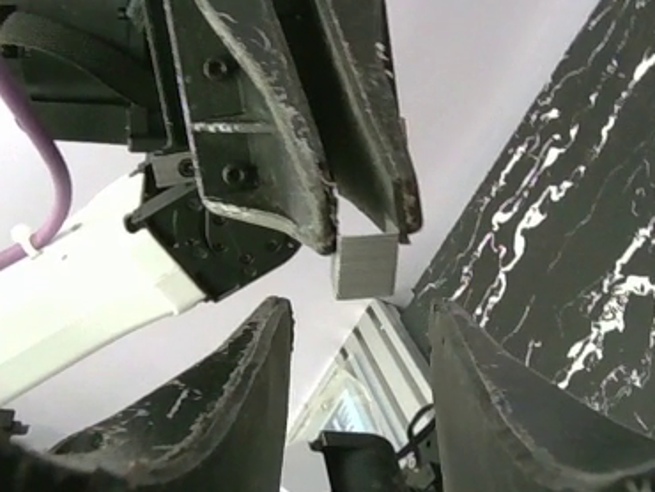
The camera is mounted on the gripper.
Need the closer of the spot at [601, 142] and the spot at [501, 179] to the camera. spot at [601, 142]
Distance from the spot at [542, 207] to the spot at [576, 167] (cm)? 4.6
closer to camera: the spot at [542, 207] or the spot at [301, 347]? spot at [542, 207]
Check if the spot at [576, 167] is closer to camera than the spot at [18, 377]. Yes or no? no
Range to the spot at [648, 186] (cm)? 51.2
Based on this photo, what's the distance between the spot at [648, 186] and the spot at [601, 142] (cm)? 7.7
